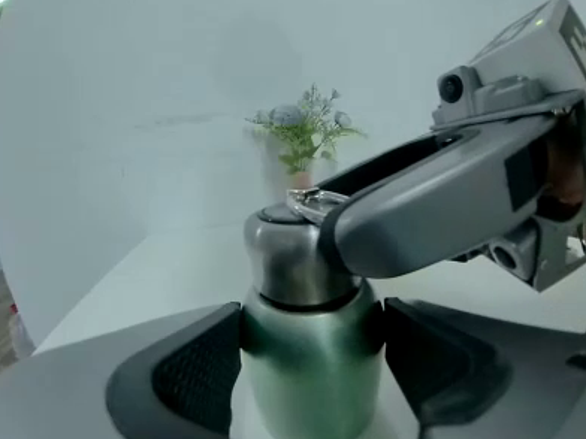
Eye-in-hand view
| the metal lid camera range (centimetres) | 9.2 |
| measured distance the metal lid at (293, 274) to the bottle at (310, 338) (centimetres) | 3.1 |
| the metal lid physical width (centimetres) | 5.1 |
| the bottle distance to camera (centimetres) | 9.0 |
